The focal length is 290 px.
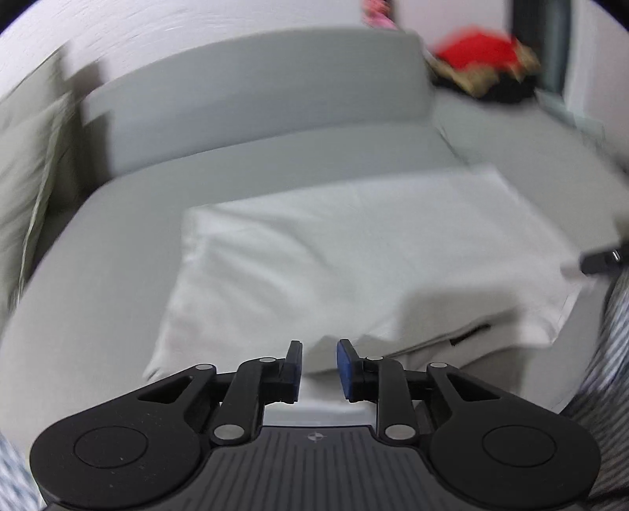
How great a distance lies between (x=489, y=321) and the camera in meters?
0.225

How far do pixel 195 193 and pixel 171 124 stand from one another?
1.035ft

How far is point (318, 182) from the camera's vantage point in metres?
0.403

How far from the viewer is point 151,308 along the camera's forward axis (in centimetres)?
25.3

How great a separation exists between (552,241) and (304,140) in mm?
469

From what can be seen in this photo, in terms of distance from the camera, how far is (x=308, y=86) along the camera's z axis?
1.738 ft

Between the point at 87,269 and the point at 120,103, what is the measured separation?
0.510 m

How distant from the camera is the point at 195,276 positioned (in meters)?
0.279

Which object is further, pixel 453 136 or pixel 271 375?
pixel 453 136

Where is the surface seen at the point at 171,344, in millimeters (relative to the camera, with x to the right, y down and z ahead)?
(-126, 57, 223)

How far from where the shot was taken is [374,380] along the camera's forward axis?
0.100 metres

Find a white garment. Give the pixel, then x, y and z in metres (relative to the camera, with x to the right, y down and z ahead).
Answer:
[354, 252], at (0.036, -0.027, 0.296)

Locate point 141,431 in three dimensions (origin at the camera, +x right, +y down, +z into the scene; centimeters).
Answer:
(-4.4, 3.8, 5.5)

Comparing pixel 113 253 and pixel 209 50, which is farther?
pixel 209 50

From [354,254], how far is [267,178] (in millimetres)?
209

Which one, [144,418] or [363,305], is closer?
[144,418]

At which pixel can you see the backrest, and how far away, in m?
(252, 90), 0.528 m

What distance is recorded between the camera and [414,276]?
0.883 ft

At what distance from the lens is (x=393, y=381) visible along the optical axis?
89mm

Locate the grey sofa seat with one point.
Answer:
(118, 252)
